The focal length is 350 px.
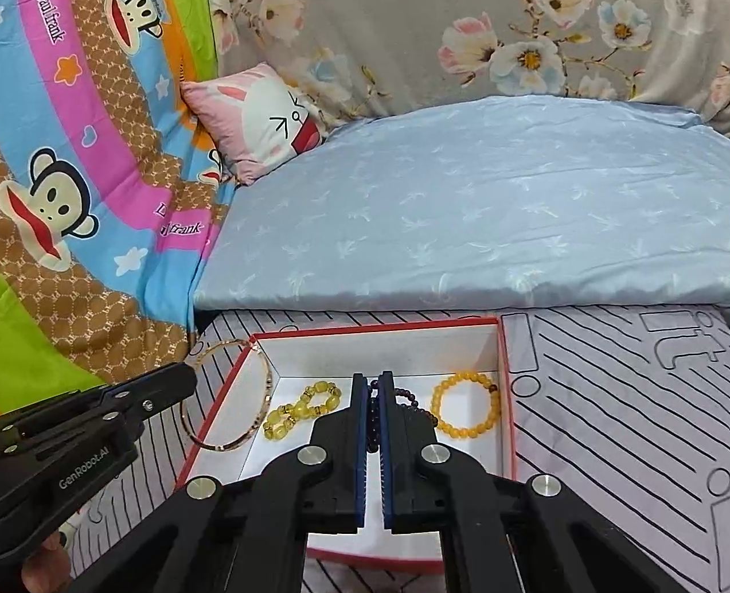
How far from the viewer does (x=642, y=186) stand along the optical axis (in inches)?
16.63

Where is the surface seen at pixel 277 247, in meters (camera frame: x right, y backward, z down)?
(-0.133, -0.526, -0.074)

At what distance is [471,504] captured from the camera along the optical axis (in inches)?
2.35

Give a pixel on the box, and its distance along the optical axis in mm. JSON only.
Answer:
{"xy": [371, 354], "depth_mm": 315}

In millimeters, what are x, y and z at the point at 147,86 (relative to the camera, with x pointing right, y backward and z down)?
(-486, -576, -465)

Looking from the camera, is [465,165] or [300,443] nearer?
[300,443]

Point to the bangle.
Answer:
[268, 383]

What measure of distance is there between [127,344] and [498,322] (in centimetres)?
49.7

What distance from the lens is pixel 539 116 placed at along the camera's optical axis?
2.477ft

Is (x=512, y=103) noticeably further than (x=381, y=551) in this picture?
Yes

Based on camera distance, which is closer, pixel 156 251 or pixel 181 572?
pixel 181 572

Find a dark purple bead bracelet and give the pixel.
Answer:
(406,394)

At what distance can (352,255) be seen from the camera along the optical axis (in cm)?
45.2

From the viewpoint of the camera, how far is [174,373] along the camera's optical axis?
164 millimetres

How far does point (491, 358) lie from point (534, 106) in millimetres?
847

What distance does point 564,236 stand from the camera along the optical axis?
371 millimetres

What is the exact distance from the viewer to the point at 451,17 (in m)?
0.723

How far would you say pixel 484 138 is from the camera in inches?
27.95

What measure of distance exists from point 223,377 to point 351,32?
3.168ft

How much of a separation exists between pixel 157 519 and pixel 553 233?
442 millimetres
